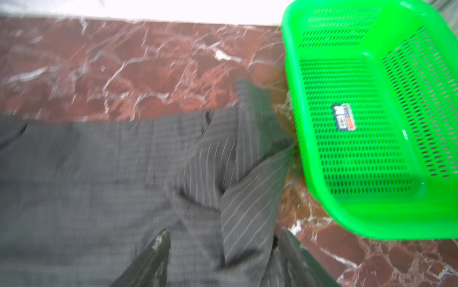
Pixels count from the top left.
> remaining gripper advance to the fabric located at column 99, row 184? Measure in cm.
about 16.6 centimetres
> which way to nudge the arm for the fabric located at column 99, row 184, left or right
left
